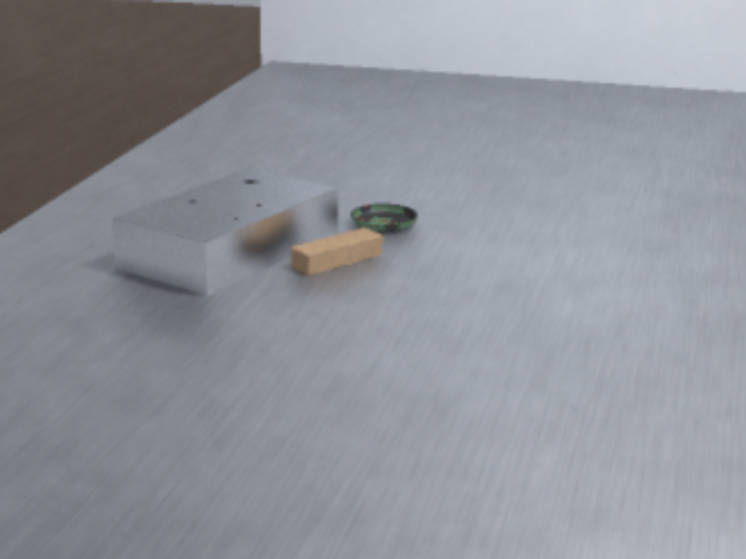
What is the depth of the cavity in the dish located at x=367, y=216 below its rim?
About 0.7cm
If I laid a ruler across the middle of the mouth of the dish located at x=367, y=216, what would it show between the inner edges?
About 5.0cm
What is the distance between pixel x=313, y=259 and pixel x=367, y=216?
About 12.9cm
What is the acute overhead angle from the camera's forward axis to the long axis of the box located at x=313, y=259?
About 50°
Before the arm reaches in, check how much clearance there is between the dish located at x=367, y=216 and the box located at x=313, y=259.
About 2.9cm
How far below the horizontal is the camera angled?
About 21°
